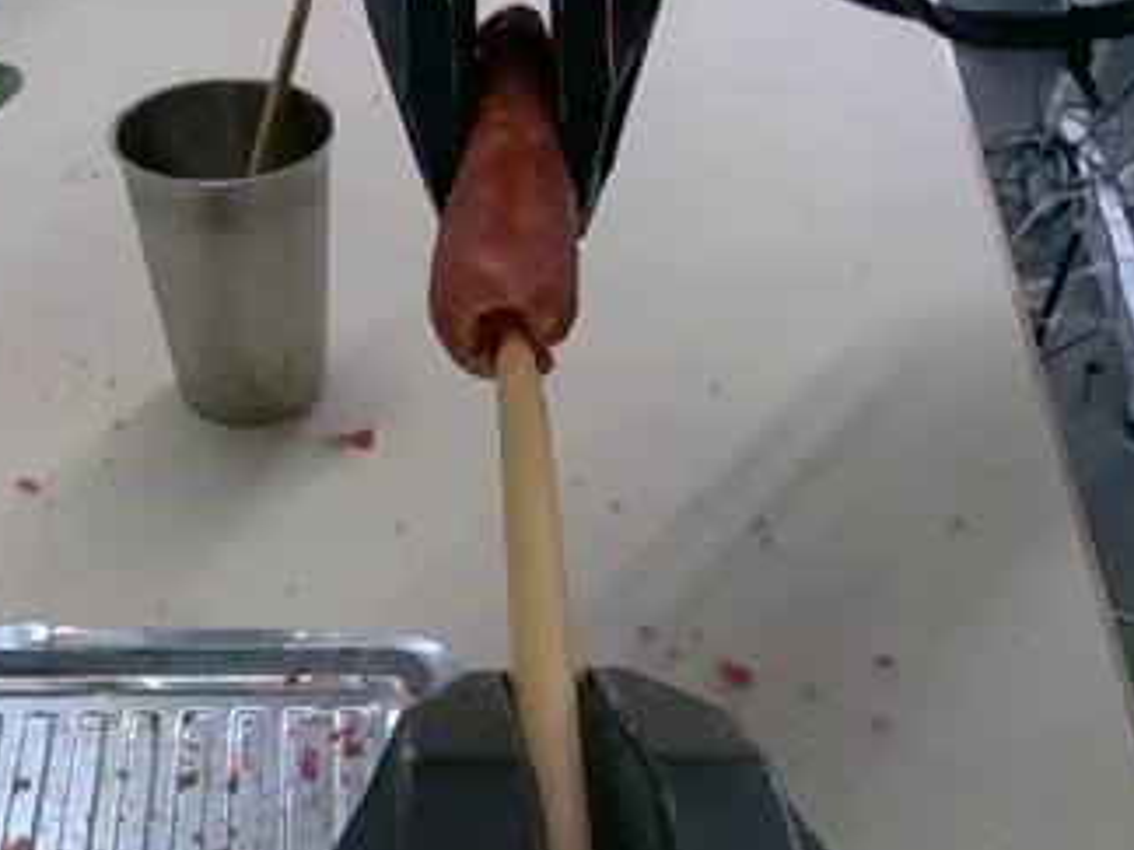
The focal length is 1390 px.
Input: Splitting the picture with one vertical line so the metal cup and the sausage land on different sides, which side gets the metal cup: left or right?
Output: Left.
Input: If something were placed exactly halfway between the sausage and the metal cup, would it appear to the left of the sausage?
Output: Yes.
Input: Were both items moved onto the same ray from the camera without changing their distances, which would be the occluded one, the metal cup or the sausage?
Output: The metal cup.
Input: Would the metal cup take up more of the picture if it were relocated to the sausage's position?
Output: Yes.
